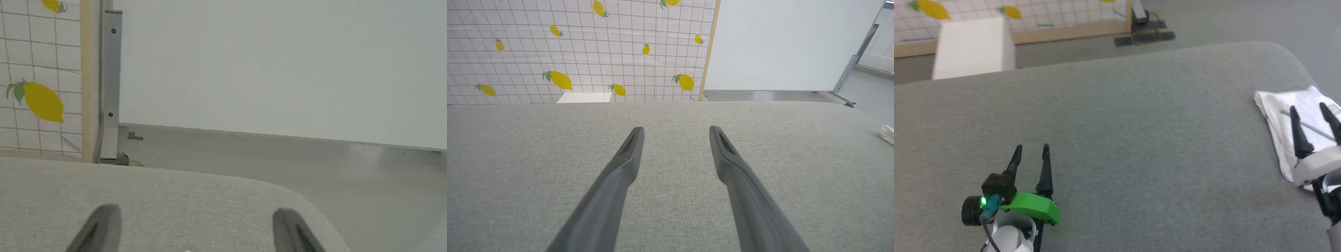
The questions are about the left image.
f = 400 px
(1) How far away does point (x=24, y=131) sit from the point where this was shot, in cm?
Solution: 87.3 cm.
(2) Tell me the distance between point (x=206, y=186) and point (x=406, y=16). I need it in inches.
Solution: 36.0 in.
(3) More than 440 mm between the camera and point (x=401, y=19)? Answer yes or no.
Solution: Yes.
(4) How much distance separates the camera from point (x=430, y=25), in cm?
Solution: 112.8 cm.
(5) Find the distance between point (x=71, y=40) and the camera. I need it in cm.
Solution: 80.5 cm.
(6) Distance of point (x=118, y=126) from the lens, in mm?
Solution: 1138 mm.
